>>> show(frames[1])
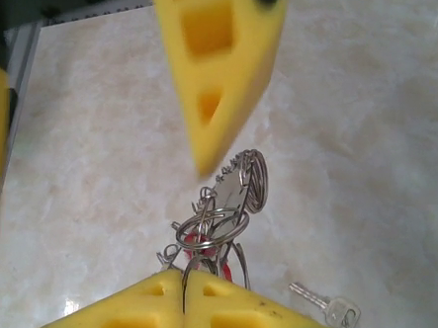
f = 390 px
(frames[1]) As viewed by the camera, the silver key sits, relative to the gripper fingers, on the right.
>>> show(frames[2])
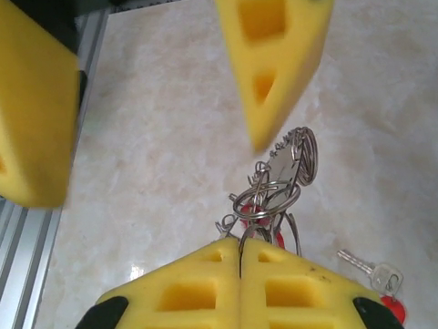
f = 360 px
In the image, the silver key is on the right.
